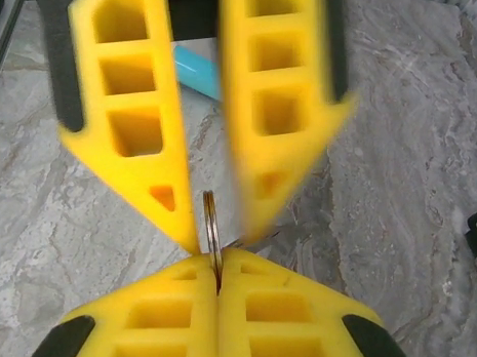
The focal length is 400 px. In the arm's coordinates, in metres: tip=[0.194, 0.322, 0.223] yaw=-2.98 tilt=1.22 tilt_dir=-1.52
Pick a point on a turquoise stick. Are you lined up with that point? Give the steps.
Turquoise stick: at (197, 74)
Where the gripper would land, going straight down: (218, 272)
Error right in the picture ≈ 0.028 m, ignoring height (the point only appears left of the landing spot because of the viewpoint)
Error up in the picture ≈ 0.271 m
Picture right, in the arm's axes = (cos(yaw), sin(yaw)) = (cos(-2.98), sin(-2.98)) = (-0.987, -0.161)
Picture up, in the arm's axes = (-sin(yaw), cos(yaw)) = (0.161, -0.987)
Move = error right × picture right + error up × picture up = 0.028 × (-0.987, -0.161) + 0.271 × (0.161, -0.987) = (0.016, -0.272) m
New position = tip + move = (0.194, 0.322) + (0.016, -0.272) = (0.210, 0.050) m
Distance to move = √(0.016² + (-0.272)²) = 0.272 m
Lined up (within 0.02 m)? 0.272 ≥ 0.02, so no
